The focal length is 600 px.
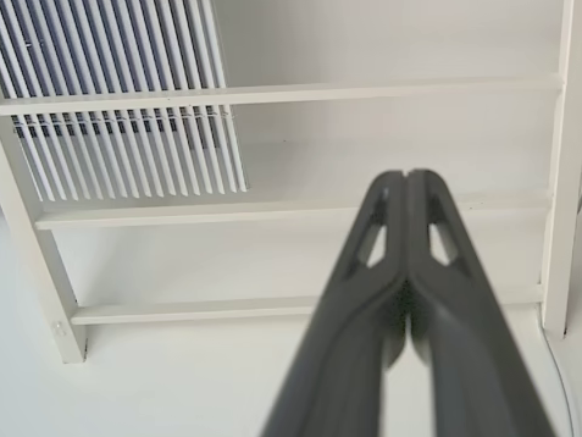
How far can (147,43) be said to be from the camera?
857 millimetres

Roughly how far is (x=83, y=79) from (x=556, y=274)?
0.790 m

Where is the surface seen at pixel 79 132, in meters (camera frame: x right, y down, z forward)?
(-0.315, -0.134, 0.964)

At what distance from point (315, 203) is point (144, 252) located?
384 mm

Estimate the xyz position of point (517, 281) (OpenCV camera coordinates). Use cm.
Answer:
(39.3, 11.0, 100.3)

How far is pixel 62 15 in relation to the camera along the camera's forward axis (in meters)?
0.850

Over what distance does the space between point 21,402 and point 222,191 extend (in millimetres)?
521

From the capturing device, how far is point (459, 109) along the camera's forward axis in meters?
1.046

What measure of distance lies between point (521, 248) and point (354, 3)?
20.61 inches

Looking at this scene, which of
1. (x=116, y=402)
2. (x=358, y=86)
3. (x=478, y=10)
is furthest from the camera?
(x=116, y=402)

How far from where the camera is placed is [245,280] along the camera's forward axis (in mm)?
1111

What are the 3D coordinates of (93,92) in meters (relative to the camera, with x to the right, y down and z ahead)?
(-0.283, -0.187, 0.912)

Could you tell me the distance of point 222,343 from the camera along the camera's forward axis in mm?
1105

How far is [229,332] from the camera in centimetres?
110.5

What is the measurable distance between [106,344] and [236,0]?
641 millimetres

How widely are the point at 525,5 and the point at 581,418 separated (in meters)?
0.703

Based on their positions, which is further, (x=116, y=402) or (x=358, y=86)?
(x=116, y=402)

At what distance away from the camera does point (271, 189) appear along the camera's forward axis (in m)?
1.136

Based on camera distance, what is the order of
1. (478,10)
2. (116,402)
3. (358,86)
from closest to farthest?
1. (358,86)
2. (478,10)
3. (116,402)

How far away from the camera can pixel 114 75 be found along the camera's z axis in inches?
35.10

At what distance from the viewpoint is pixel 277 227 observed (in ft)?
3.675

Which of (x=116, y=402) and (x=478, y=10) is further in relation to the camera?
(x=116, y=402)
